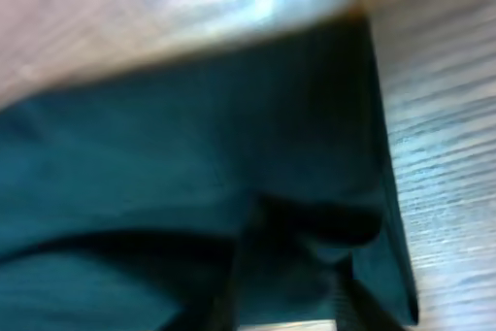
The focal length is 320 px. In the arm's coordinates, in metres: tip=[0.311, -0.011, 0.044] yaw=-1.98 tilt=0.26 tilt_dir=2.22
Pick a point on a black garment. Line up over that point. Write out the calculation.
Black garment: at (171, 165)
Going straight down, the gripper lands at: (298, 189)
Error right in the image ≈ -0.054 m
Error up in the image ≈ 0.006 m
Image right, in the arm's axes = (cos(yaw), sin(yaw)) = (cos(-1.98), sin(-1.98)) = (-0.398, -0.917)
Image up, in the arm's axes = (-sin(yaw), cos(yaw)) = (0.917, -0.398)
Move = error right × image right + error up × image up = -0.054 × (-0.398, -0.917) + 0.006 × (0.917, -0.398) = (0.027, 0.047) m
Target = tip + move = (0.311, -0.011) + (0.027, 0.047) = (0.338, 0.036) m
Length of the move = √(0.027² + 0.047²) = 0.054 m
Already lined up (within 0.02 m)? 0.054 ≥ 0.02, so no
